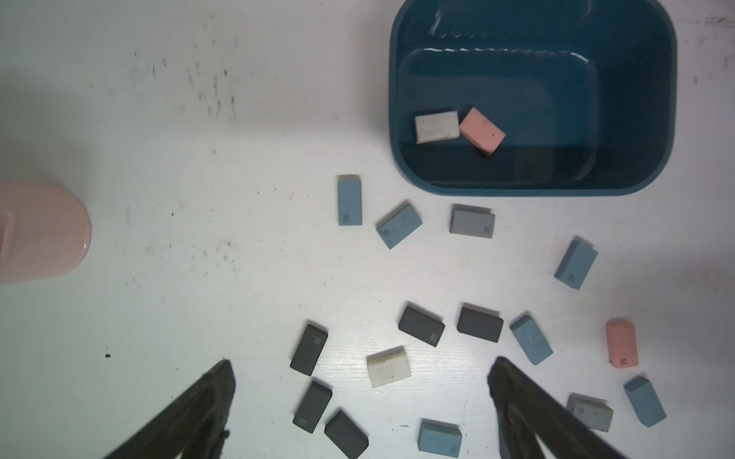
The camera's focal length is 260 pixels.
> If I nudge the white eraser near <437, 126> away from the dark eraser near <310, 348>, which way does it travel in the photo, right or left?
right
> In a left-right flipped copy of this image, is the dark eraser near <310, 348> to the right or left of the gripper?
right
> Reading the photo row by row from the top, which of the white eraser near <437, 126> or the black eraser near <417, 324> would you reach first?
the white eraser
